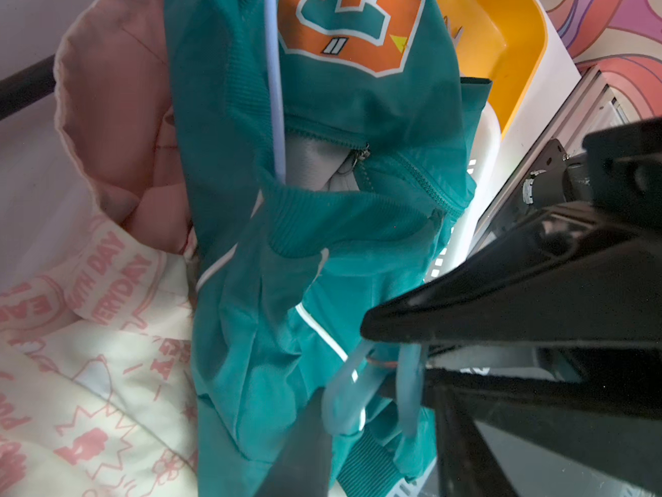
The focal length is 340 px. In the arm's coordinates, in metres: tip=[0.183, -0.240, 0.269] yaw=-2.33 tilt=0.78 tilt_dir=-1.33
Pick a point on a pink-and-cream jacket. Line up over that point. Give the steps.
Pink-and-cream jacket: at (51, 388)
Going straight down, the gripper lands at: (301, 348)
Gap right in the image ~ -0.099 m
Gap up in the image ~ -0.010 m
Image right, in the arm's axes = (cos(yaw), sin(yaw)) = (cos(-2.33), sin(-2.33)) = (-0.688, -0.725)
Image up, in the arm's axes = (-sin(yaw), cos(yaw)) = (0.725, -0.688)
Move = gap right * image right + gap up * image up = -0.099 * (-0.688, -0.725) + (-0.010) * (0.725, -0.688) = (0.061, 0.079) m
Target = tip + move = (0.183, -0.240) + (0.061, 0.079) = (0.244, -0.161) m
Distance to move = sqrt(0.061**2 + 0.079**2) = 0.100 m
Lined up to begin with (within 0.02 m)? 0.100 >= 0.02, so no
